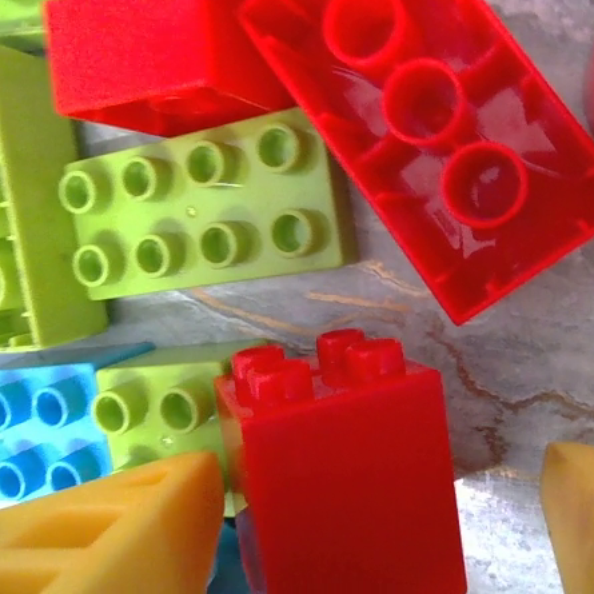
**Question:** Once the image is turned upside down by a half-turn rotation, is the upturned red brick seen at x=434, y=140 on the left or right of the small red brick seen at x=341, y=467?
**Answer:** left

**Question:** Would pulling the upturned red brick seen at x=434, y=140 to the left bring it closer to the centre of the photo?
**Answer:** yes

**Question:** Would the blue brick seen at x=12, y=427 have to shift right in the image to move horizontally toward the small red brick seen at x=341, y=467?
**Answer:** yes

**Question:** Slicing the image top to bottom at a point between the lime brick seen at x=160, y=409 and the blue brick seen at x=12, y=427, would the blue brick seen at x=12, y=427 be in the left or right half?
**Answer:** left

